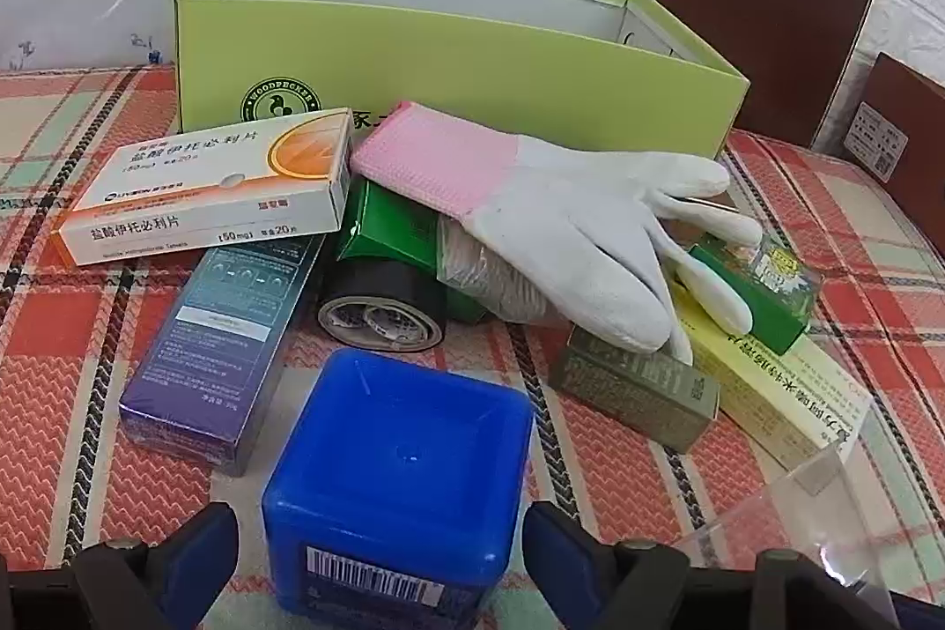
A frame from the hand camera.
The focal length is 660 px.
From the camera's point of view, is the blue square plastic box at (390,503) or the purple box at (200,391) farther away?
the purple box
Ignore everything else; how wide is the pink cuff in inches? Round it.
2 in
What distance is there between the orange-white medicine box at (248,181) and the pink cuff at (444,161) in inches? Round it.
3 in
